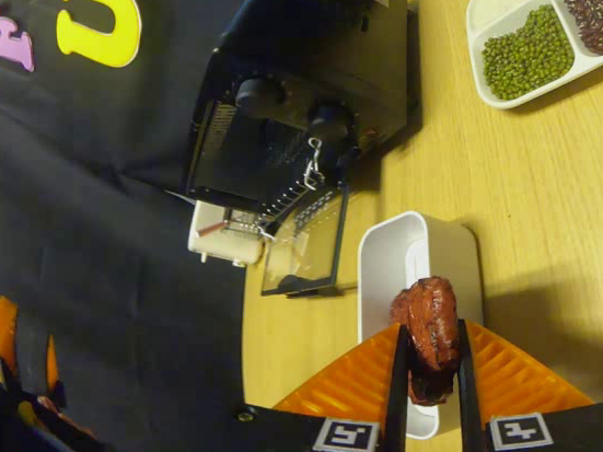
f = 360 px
Q1. From where this photo was taken, how far away is the oven at pixel (303, 87)? Answer in a sentence.
A1. It's roughly 246mm from the lens.

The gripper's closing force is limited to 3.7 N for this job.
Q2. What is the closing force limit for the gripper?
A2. 3.7 N

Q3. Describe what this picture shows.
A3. A gripper with orange fingers holds a reddish-brown item over a white container on a wooden surface, near an open black toaster oven and a divided tray with small green beans.

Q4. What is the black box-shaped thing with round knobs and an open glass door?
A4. A toaster oven

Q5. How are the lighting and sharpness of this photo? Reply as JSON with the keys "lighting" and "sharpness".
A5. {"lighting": "indoor, with soft shadows on the table", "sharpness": "slightly soft"}

